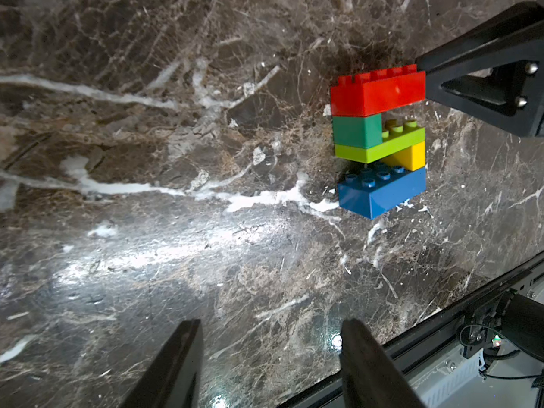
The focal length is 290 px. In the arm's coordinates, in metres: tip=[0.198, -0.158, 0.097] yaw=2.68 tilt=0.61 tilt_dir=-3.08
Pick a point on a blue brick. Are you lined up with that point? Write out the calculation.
Blue brick: at (373, 192)
Going straight down, the gripper lands at: (191, 236)
Offset right in the picture ~ 0.119 m
Offset up in the picture ~ 0.016 m
Picture right, in the arm's axes = (cos(yaw), sin(yaw)) = (cos(2.68), sin(2.68)) = (-0.895, 0.445)
Picture up, in the arm's axes = (-sin(yaw), cos(yaw)) = (-0.445, -0.895)
Move = offset right * picture right + offset up * picture up = 0.119 * (-0.895, 0.445) + 0.016 * (-0.445, -0.895) = (-0.114, 0.039) m
New position = tip + move = (0.198, -0.158) + (-0.114, 0.039) = (0.084, -0.119) m
Length of the move = sqrt((-0.114)**2 + 0.039**2) = 0.120 m
Lined up (within 0.02 m)? 0.120 >= 0.02, so no
